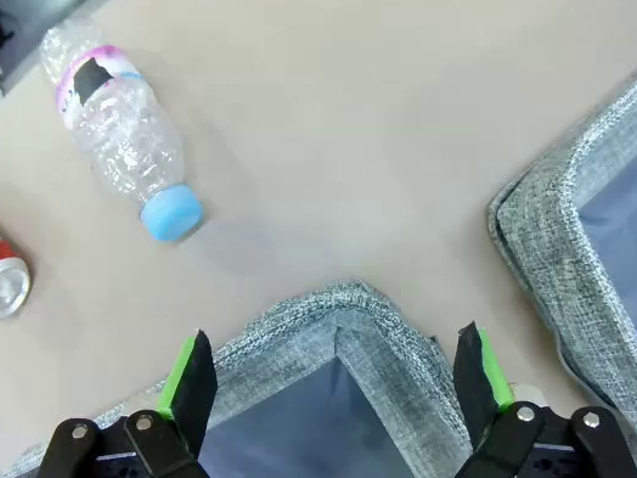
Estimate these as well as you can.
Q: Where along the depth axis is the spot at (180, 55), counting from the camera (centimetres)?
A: ~26.8 centimetres.
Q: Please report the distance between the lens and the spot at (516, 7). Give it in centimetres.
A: ~23.9 centimetres.
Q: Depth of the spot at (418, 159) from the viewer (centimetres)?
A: ~24.1 centimetres.
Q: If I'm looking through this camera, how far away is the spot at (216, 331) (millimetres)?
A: ~249 millimetres.
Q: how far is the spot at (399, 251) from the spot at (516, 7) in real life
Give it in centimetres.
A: ~17.8 centimetres.
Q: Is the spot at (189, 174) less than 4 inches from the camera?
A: No.
